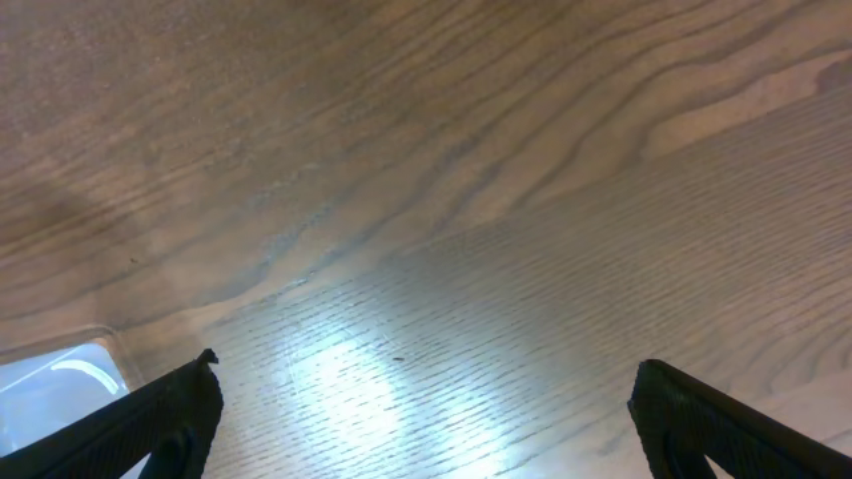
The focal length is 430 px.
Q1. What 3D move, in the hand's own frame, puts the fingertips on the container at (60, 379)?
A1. Left by 0.22 m, down by 0.11 m, forward by 0.12 m.

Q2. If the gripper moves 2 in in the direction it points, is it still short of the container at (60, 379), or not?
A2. Yes.

